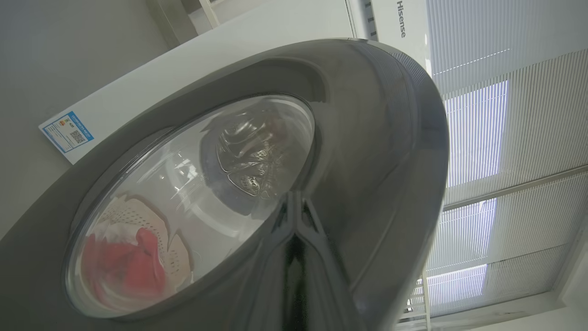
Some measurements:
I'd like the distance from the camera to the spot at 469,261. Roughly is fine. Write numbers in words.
seven feet
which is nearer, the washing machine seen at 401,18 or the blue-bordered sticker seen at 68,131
the washing machine
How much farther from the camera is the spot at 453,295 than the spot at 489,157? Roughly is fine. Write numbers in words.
three feet
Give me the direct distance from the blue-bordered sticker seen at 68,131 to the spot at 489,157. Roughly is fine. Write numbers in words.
seven feet
